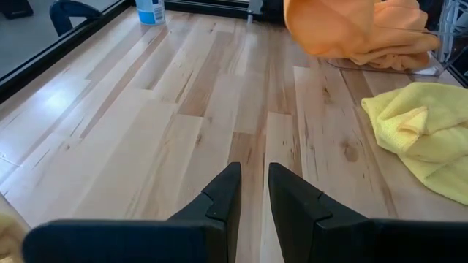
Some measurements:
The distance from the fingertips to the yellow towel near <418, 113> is 0.229 m.
